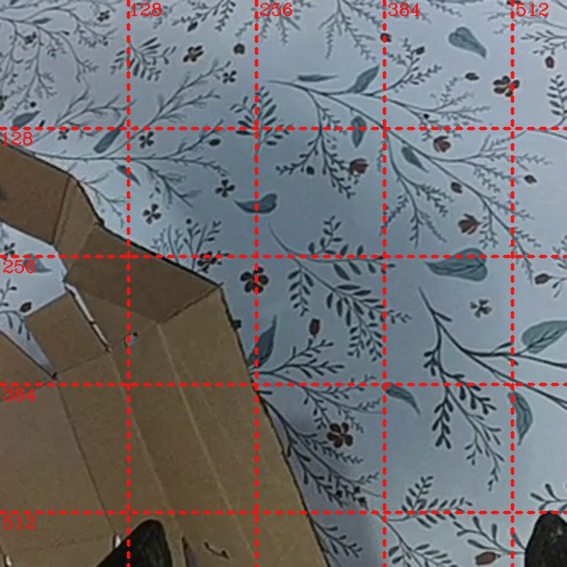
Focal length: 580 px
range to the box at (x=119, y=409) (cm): 31.9
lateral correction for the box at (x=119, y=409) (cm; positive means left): 13.1
